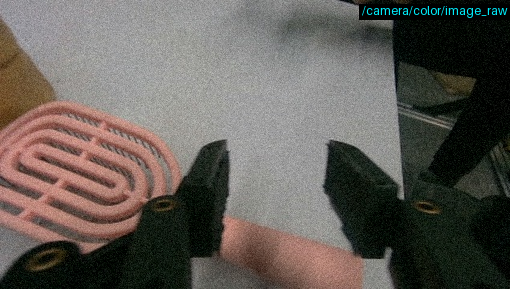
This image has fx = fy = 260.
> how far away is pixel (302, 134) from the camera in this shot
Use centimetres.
About 23.1cm from the camera.
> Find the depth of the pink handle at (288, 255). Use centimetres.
The camera is 13.1cm from the pink handle at (288, 255).
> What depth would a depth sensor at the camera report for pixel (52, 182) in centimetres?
Somewhere near 15.9cm.
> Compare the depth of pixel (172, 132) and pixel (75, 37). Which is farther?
Probably pixel (75, 37).
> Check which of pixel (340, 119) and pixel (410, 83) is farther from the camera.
My answer is pixel (410, 83).
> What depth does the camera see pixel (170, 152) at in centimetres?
Roughly 15.4cm from the viewpoint.
